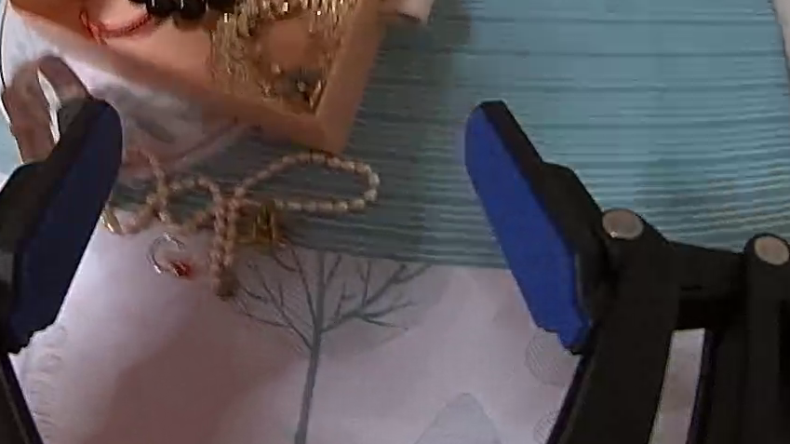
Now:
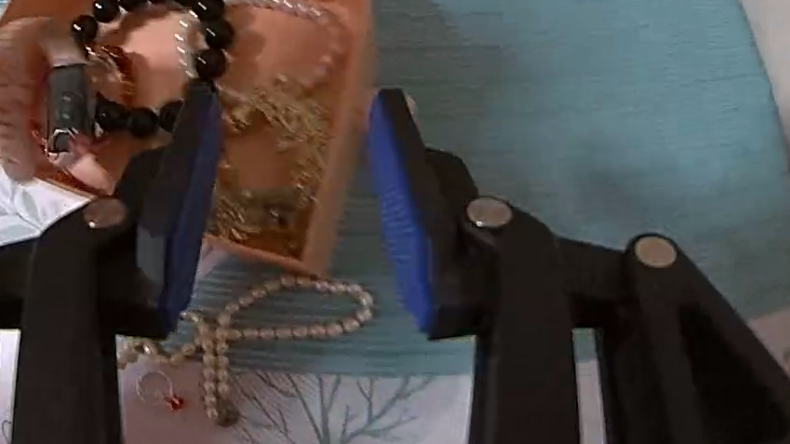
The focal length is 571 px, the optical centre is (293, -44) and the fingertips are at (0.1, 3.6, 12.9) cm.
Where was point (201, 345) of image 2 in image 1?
[214, 213]
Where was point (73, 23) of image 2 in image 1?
out of view
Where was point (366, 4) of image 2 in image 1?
out of view
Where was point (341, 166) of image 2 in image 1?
[363, 51]
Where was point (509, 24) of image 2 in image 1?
out of view
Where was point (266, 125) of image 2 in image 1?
[300, 11]
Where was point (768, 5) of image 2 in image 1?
out of view
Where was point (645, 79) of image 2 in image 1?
[661, 9]
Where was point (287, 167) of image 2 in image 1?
[315, 48]
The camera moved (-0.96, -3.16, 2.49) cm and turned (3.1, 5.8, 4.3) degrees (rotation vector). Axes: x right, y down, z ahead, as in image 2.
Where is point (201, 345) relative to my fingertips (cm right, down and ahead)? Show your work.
Same point in image 1: (214, 213)
Lens distortion: too large to triangulate
Depth ~ 18.7 cm
Right of the camera ~ -3.7 cm
Down from the camera ~ 15.5 cm
Offset = (right, down, depth) - fingertips = (-3.7, 15.5, 18.7) - (0.1, 3.6, 12.9) = (-3.8, 11.9, 5.8) cm
If I closed now, would that point be between the fingertips? no
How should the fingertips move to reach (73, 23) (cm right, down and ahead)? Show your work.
Same point in image 1: out of view, so can't triangulate
Depth ~ 27.3 cm
Right of the camera ~ -11.1 cm
Down from the camera ~ 3.4 cm
Offset = (right, down, depth) - fingertips = (-11.1, 3.4, 27.3) - (0.1, 3.6, 12.9) = (-11.2, -0.2, 14.4) cm
If I closed now, would that point be between the fingertips? no
